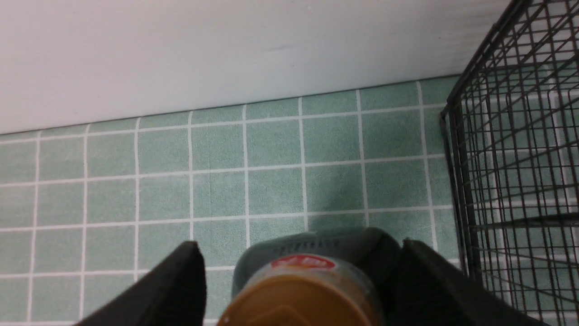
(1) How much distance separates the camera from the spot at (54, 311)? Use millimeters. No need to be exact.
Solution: 354 mm
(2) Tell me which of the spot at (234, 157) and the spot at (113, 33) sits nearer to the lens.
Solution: the spot at (113, 33)
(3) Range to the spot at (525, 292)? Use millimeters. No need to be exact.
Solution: 297 mm
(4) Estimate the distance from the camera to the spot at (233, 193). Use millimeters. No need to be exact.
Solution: 347 mm
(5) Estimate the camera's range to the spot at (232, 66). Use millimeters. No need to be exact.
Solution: 286 mm
